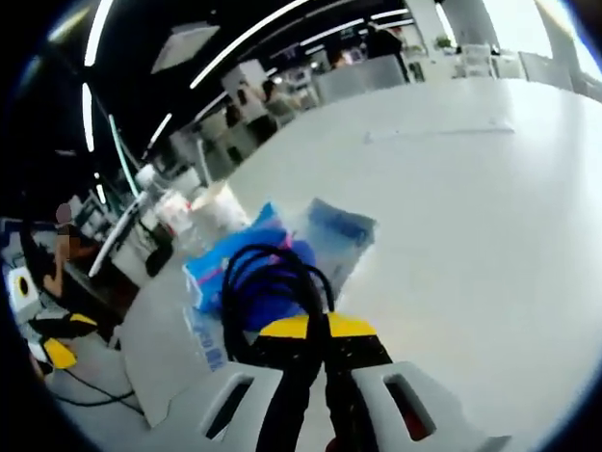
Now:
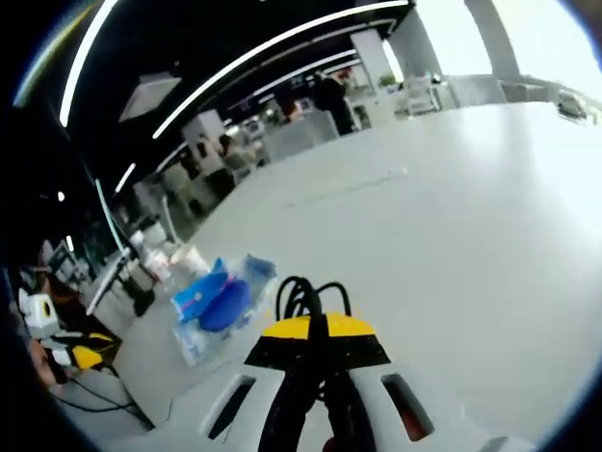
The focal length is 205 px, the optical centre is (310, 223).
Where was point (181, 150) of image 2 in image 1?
[221, 100]
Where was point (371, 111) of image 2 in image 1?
[427, 70]
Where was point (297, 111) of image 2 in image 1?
[345, 61]
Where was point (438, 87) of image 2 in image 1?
[497, 58]
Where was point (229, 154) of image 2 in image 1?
[272, 100]
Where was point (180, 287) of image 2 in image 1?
[204, 245]
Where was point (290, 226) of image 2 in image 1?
[375, 167]
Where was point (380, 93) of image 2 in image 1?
[436, 54]
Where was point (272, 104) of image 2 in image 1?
[318, 56]
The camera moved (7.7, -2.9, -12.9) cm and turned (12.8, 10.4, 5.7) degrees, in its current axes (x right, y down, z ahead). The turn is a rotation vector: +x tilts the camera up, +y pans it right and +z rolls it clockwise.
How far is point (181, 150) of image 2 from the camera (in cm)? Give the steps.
Match in image 1: (221, 100)
Lens distortion: too large to triangulate
Estimated depth: about 387.8 cm
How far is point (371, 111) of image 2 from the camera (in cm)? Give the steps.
Match in image 1: (427, 70)
Lens distortion: too large to triangulate
Estimated depth: about 257.4 cm
